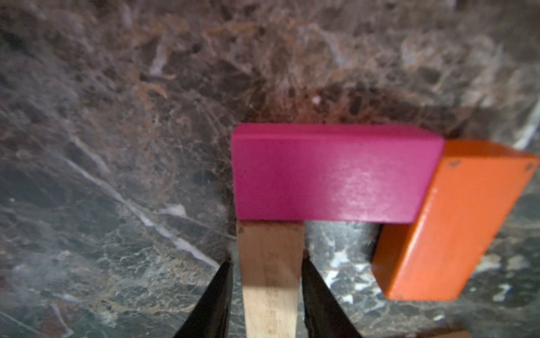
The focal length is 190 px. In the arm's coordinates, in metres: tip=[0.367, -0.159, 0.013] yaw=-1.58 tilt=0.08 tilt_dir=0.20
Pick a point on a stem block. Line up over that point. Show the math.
Stem block: pixel (270, 278)
Spot straight below the gripper: (265, 271)
Offset right in the image: about 0.003 m
Offset up in the image: about 0.013 m (measured in the arm's xy plane; from this camera angle, the point appears below the landing spot)
Image right, in the arm's axes = (cos(yaw), sin(yaw)) = (cos(-1.58), sin(-1.58)) = (-0.009, -1.000)
Image up, in the arm's axes = (-sin(yaw), cos(yaw)) = (1.000, -0.009)
Move = offset right * image right + offset up * image up = 0.003 * (-0.009, -1.000) + 0.013 * (1.000, -0.009) = (0.013, -0.003) m
Goal = tip + move = (0.367, -0.159) + (0.013, -0.003) = (0.380, -0.162) m
Distance to move = sqrt(0.013^2 + (-0.003)^2) = 0.013 m
Lined up before the move (within 0.02 m)? 0.013 < 0.02, so yes
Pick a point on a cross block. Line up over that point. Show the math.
Cross block: pixel (330, 172)
Spot straight below the gripper: (265, 271)
Offset right in the image: about 0.020 m
Offset up in the image: about 0.058 m
Image right, in the arm's axes = (cos(yaw), sin(yaw)) = (cos(-1.58), sin(-1.58)) = (-0.009, -1.000)
Image up, in the arm's axes = (-sin(yaw), cos(yaw)) = (1.000, -0.009)
Move = offset right * image right + offset up * image up = 0.020 * (-0.009, -1.000) + 0.058 * (1.000, -0.009) = (0.058, -0.021) m
Goal = tip + move = (0.367, -0.159) + (0.058, -0.021) = (0.425, -0.180) m
Distance to move = sqrt(0.058^2 + (-0.021)^2) = 0.062 m
Lined up before the move (within 0.02 m)? 0.062 >= 0.02, so no
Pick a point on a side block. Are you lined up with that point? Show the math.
Side block: pixel (455, 222)
Spot straight below the gripper: (265, 271)
Offset right in the image: about 0.064 m
Offset up in the image: about 0.042 m
Image right, in the arm's axes = (cos(yaw), sin(yaw)) = (cos(-1.58), sin(-1.58)) = (-0.009, -1.000)
Image up, in the arm's axes = (-sin(yaw), cos(yaw)) = (1.000, -0.009)
Move = offset right * image right + offset up * image up = 0.064 * (-0.009, -1.000) + 0.042 * (1.000, -0.009) = (0.041, -0.064) m
Goal = tip + move = (0.367, -0.159) + (0.041, -0.064) = (0.408, -0.223) m
Distance to move = sqrt(0.041^2 + (-0.064)^2) = 0.076 m
Lined up (within 0.02 m)? 0.076 >= 0.02, so no
